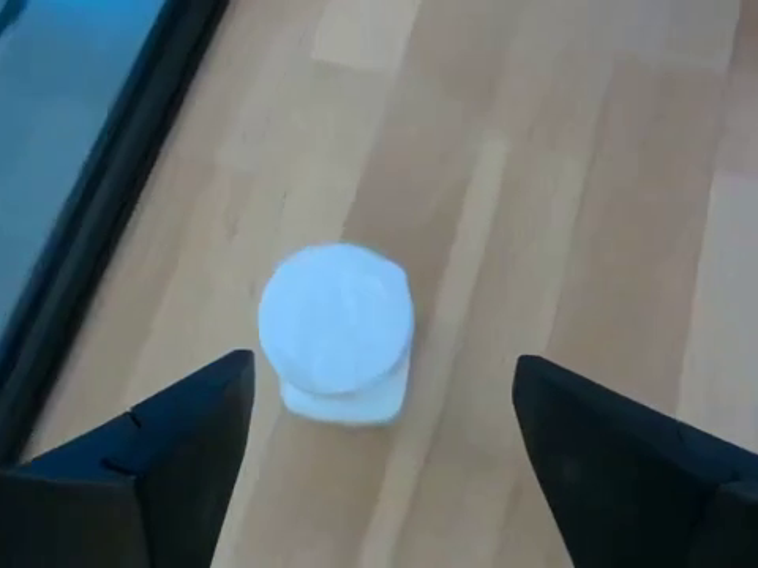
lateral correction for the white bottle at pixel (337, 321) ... left
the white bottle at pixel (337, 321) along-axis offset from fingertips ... 2.1 cm
